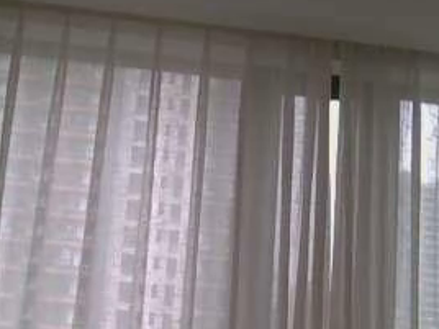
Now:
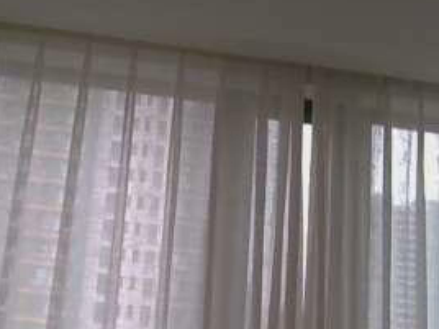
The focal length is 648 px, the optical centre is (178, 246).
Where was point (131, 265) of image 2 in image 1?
[156, 245]
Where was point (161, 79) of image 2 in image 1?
[186, 57]
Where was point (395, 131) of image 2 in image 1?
[424, 107]
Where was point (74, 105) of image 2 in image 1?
[99, 85]
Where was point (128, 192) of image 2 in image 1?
[154, 172]
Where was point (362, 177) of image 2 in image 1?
[391, 154]
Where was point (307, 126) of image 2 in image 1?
[334, 103]
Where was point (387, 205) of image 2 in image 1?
[415, 182]
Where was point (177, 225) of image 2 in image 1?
[204, 203]
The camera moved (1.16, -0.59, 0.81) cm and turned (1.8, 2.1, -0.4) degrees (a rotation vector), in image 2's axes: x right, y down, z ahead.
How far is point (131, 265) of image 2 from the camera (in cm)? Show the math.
Same point in image 1: (156, 245)
Lens distortion: small
Without the rotation = (156, 245) rotated by (-1.8, -2.1, 0.4) degrees = (132, 265)
Disparity in x = 132 - 131 = 1 px, too small to triangulate
Depth by eye ≈ 255.8 cm
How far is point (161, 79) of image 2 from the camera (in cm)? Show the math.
Same point in image 1: (186, 57)
Lens distortion: small
Without the rotation = (186, 57) rotated by (-1.8, -2.1, 0.4) degrees = (164, 79)
Disparity in x = 164 - 161 = 3 px, too small to triangulate
Depth by eye ≈ 271.6 cm
